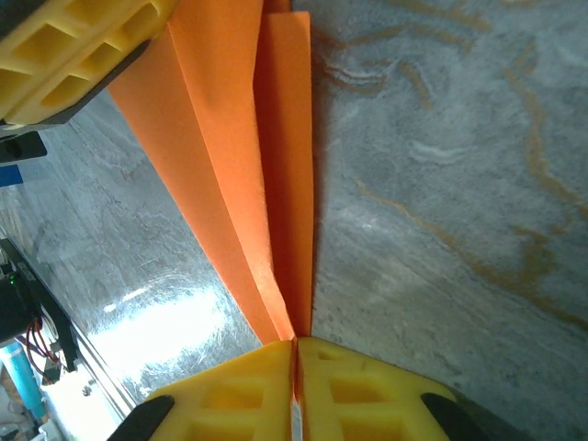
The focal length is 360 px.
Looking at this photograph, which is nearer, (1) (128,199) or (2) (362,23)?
(2) (362,23)

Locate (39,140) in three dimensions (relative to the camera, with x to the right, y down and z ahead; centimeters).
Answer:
(-8.5, -2.7, 11.8)

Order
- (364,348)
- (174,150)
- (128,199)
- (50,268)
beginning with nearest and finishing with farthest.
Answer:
(364,348) < (174,150) < (128,199) < (50,268)

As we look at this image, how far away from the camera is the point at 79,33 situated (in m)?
0.06

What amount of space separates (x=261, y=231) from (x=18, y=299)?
0.39 metres

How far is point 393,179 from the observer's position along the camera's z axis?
2.44 inches

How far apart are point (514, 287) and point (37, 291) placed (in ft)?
1.36

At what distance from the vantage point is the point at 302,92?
6.8 centimetres

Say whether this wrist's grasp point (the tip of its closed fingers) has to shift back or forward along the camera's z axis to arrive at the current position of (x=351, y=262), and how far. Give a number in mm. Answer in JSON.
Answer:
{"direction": "back", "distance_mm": 20}

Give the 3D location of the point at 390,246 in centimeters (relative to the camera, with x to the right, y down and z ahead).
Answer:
(1.8, 0.5, 6.6)

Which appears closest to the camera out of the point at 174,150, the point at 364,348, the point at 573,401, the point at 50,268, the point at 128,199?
the point at 573,401

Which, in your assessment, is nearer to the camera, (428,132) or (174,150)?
(428,132)

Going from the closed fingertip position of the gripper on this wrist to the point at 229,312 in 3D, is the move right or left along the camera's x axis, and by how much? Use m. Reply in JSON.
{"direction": "left", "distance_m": 0.022}

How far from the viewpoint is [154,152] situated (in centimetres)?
11.4

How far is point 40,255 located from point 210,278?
0.28 metres

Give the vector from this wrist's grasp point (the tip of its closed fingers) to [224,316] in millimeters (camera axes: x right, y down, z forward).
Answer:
(-24, -4, 24)

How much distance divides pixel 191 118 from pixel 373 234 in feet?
0.19

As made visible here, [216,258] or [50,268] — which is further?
[50,268]

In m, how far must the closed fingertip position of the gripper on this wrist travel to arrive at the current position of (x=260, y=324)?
0.01

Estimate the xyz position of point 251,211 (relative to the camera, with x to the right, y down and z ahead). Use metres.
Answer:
(-0.011, -0.002, 0.088)

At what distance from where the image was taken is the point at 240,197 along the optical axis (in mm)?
89

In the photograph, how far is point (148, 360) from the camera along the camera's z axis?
18.9 cm

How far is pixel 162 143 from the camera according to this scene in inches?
4.28

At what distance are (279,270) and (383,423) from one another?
0.132ft

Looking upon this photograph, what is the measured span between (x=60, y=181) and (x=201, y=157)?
152 millimetres

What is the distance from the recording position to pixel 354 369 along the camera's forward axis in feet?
0.24

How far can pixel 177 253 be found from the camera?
0.417 feet
